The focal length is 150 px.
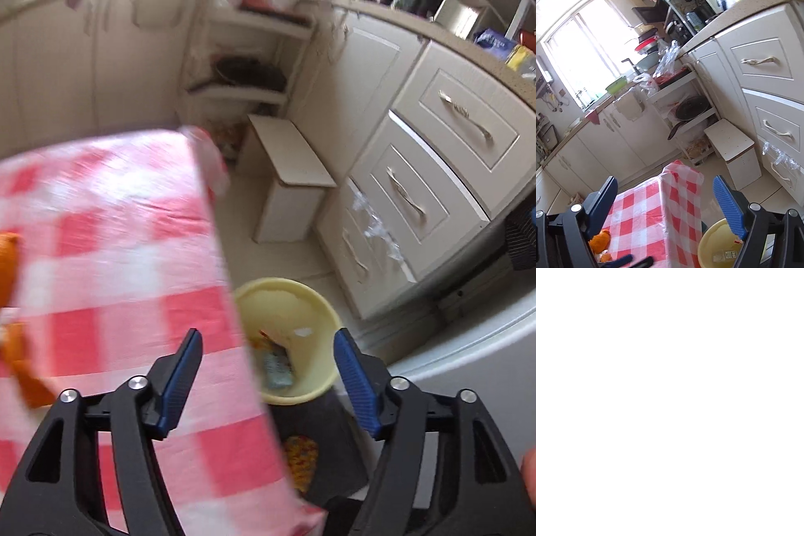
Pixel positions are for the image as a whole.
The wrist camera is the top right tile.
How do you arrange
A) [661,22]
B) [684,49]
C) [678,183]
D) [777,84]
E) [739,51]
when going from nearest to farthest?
[777,84], [739,51], [678,183], [684,49], [661,22]

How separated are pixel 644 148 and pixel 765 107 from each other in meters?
1.051

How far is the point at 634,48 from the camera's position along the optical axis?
1.413m

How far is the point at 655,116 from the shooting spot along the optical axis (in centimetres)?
118.2

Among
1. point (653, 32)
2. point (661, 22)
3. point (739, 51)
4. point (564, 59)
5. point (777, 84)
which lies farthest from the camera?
point (564, 59)

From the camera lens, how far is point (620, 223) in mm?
396

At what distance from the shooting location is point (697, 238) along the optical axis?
40.0 cm

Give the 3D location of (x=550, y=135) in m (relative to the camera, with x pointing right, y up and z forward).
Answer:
(-1.649, 0.007, 1.505)

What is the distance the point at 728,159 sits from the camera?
62.1 centimetres

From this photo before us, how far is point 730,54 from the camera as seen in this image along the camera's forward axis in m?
0.412

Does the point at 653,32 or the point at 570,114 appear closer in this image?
the point at 653,32

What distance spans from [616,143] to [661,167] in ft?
1.536

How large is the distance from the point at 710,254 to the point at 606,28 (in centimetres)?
221.0

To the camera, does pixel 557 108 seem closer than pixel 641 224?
No

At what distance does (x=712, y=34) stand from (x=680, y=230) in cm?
65.0

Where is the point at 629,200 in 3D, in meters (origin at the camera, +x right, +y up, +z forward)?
(-0.150, -0.245, 0.480)

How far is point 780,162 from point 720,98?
19.31 inches

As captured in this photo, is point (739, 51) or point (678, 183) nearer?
point (739, 51)

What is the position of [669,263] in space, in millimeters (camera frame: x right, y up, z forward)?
(2, -273, 216)

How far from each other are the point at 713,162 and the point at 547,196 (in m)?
1.718

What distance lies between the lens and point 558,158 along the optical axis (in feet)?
3.879

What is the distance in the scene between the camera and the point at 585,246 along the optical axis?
40 mm

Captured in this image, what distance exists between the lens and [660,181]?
0.482m
